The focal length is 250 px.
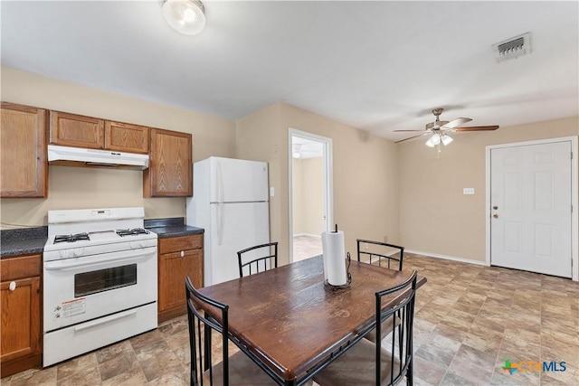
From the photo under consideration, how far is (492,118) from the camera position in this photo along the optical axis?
12.2ft

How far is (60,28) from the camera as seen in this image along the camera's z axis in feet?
5.65

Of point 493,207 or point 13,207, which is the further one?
point 493,207

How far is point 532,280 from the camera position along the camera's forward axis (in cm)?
363

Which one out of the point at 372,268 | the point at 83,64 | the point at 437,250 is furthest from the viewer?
the point at 437,250

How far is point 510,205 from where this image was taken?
414cm

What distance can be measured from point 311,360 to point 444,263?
15.3 feet

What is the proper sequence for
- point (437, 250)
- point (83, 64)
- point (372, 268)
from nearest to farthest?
point (372, 268)
point (83, 64)
point (437, 250)

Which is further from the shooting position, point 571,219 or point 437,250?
point 437,250

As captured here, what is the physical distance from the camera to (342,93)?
9.39ft

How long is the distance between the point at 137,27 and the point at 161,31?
0.15 m

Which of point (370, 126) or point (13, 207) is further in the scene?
point (370, 126)

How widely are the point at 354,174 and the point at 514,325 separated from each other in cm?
267

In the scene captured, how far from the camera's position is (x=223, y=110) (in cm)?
334

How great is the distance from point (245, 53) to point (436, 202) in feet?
15.1

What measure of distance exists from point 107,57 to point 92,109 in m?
0.82

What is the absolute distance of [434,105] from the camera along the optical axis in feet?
10.5

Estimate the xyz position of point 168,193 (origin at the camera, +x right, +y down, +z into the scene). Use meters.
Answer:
(-1.45, 0.01, 2.94)

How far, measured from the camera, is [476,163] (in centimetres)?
443

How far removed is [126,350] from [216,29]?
2.69 metres

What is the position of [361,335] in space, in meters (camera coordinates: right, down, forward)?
(0.32, 0.64, 1.10)

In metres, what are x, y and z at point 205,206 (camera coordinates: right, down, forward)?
(-0.97, 0.16, 2.83)

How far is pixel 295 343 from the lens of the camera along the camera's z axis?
934mm
